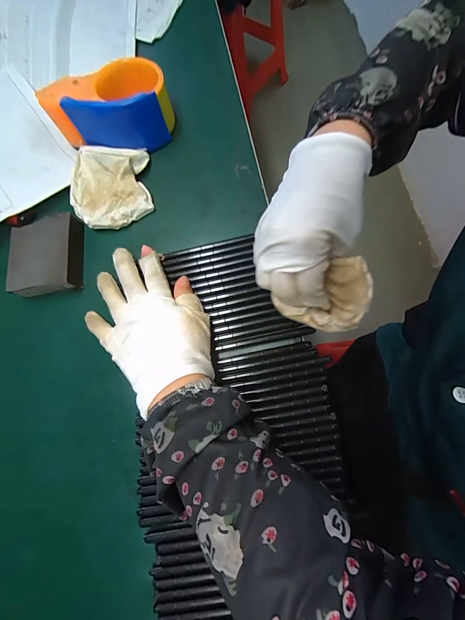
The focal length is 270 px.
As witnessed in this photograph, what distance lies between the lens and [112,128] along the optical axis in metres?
0.306

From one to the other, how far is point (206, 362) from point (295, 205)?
140 millimetres

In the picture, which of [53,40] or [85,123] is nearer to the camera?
[85,123]

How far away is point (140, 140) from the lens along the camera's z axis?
0.317 meters

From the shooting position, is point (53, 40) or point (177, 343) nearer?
point (177, 343)

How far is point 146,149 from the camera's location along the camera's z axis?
324 mm

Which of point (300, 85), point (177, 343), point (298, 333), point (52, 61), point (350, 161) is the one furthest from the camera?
point (300, 85)

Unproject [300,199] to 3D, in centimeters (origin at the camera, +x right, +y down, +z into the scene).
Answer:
(4.8, -7.7, 19.0)

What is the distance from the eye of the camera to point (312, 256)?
188 mm

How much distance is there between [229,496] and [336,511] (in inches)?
2.44

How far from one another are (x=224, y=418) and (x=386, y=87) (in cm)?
25.2

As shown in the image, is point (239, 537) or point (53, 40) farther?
point (53, 40)

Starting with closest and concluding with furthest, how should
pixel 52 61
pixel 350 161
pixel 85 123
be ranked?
pixel 350 161 → pixel 85 123 → pixel 52 61

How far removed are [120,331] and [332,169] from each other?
0.218 metres

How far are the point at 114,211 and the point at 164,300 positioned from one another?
0.417ft

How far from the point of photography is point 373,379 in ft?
1.306

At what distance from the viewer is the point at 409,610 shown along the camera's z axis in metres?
0.120

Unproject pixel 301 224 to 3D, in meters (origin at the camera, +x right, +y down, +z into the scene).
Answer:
(0.047, -0.058, 0.182)

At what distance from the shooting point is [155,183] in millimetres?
323

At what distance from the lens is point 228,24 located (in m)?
1.181

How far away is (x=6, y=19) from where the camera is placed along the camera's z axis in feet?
1.213

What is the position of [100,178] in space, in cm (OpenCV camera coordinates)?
(-15.1, -15.1, 31.1)

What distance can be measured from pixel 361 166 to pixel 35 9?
0.512m
